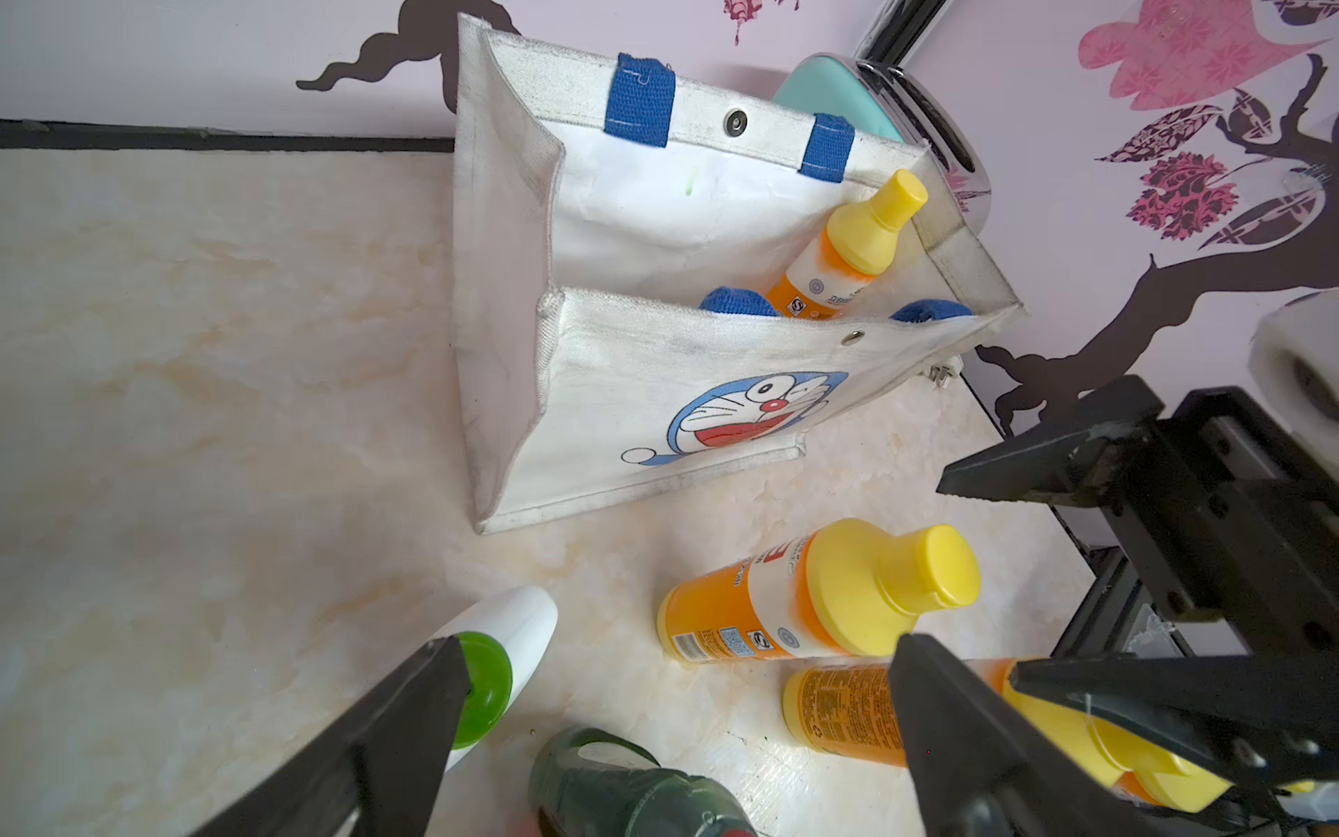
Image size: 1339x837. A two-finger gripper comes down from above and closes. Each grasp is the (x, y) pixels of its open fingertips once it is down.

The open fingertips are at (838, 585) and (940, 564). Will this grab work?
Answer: Yes

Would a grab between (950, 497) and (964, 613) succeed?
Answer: No

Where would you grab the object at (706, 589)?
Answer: [[849, 492], [924, 688]]

